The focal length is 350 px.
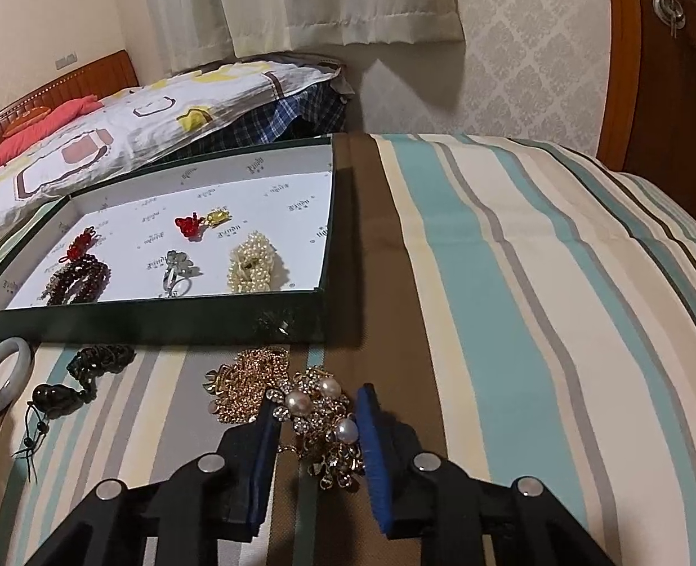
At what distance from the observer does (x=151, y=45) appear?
1.64 m

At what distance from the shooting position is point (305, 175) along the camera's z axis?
12.46 inches

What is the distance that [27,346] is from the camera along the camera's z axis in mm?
165

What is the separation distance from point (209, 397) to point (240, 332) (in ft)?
0.12

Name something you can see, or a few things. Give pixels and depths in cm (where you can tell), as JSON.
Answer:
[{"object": "rhinestone-and-pearl necklace", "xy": [322, 412]}, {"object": "striped bedspread", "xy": [525, 322], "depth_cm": 16.7}]

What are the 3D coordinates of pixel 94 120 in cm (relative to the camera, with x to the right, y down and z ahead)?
(-81.6, -57.1, 82.4)

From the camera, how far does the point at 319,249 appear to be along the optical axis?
0.22 m

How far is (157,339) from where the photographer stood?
166 mm

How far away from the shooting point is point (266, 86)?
0.78m

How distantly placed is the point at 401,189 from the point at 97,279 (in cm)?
25.4

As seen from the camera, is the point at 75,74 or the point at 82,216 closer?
the point at 82,216

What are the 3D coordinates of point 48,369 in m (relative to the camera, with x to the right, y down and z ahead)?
(-0.195, 0.052, 0.157)

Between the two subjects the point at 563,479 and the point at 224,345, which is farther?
the point at 224,345

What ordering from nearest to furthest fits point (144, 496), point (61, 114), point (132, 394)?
point (144, 496) → point (132, 394) → point (61, 114)

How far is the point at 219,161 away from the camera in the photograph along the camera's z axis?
31.1 centimetres

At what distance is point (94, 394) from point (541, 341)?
24.3 cm

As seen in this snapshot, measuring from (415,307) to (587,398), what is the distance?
10.2 cm

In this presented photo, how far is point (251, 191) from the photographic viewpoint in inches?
11.82
